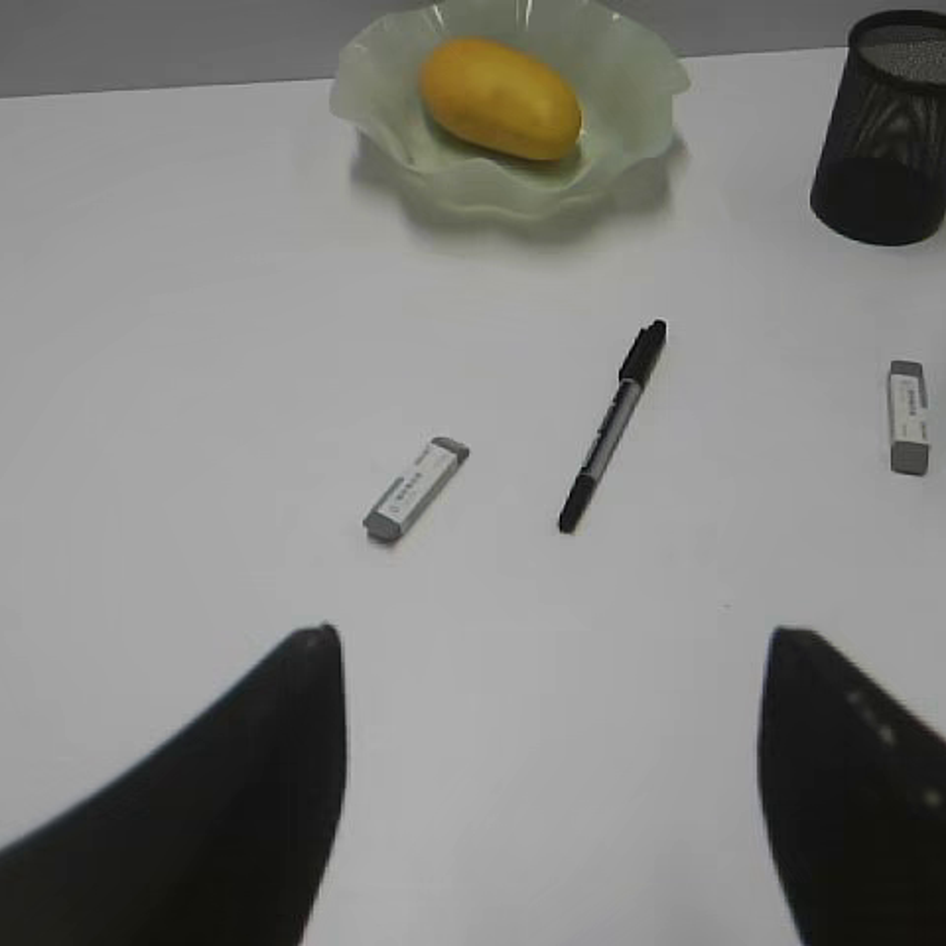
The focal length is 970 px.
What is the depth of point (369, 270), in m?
0.540
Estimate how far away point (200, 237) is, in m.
0.559
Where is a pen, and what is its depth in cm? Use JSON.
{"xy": [643, 353], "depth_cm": 48.4}
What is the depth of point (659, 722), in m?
0.365
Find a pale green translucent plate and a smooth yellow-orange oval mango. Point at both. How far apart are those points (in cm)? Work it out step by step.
Pale green translucent plate: at (627, 77), depth ≈ 61.7 cm
Smooth yellow-orange oval mango: at (491, 93), depth ≈ 57.4 cm
Gap across the image ≈ 8.8 cm
Depth gap = 61.7 − 57.4 = 4.3 cm
Distance = √(gap across the image² + depth gap²) = √(8.8² + 4.3²) = 9.8 cm
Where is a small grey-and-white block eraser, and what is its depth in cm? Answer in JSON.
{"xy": [907, 385], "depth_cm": 47.1}
